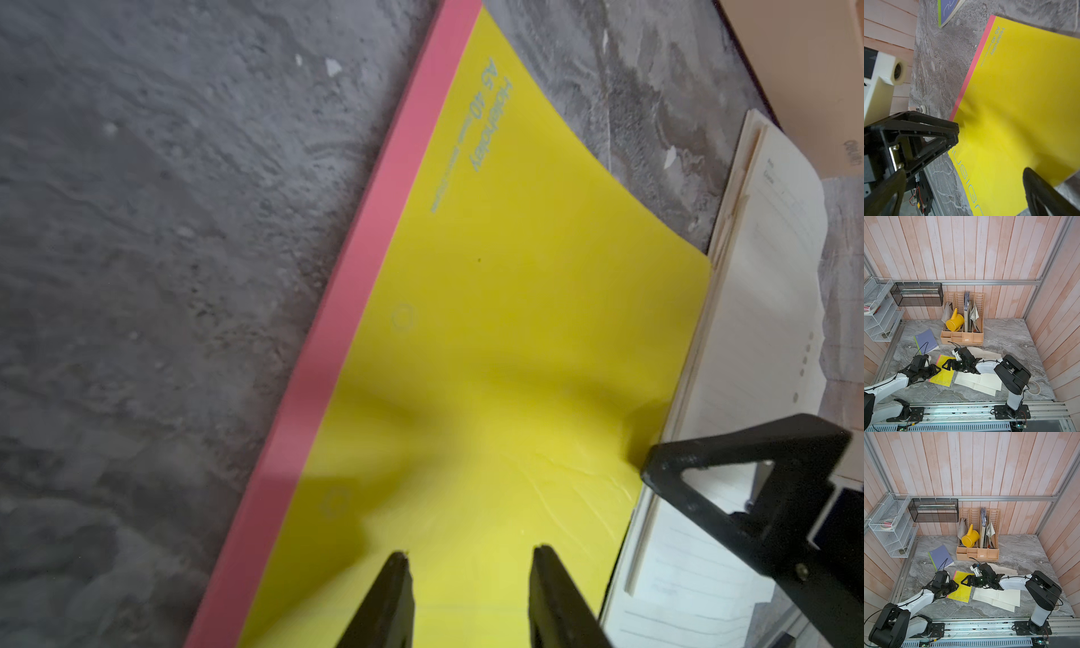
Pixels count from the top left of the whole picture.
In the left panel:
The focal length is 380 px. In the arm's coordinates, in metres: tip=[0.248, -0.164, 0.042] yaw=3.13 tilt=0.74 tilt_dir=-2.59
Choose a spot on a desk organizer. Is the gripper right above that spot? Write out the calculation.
Desk organizer: at (809, 99)
Spot straight below the gripper: (422, 521)
Gap right in the picture ≈ 0.243 m
Gap up in the picture ≈ 0.170 m
Picture right, in the arm's axes = (cos(yaw), sin(yaw)) = (cos(3.13), sin(3.13)) = (-1.000, 0.012)
Picture up, in the arm's axes = (-sin(yaw), cos(yaw)) = (-0.012, -1.000)
Move = gap right · picture right + gap up · picture up = 0.243 · (-1.000, 0.012) + 0.170 · (-0.012, -1.000) = (-0.245, -0.167) m
Target = tip + move = (0.248, -0.164) + (-0.245, -0.167) = (0.003, -0.331) m
Distance to move = √((-0.245)² + (-0.167)²) = 0.297 m
Lined up (within 0.02 m)? 0.297 ≥ 0.02, so no
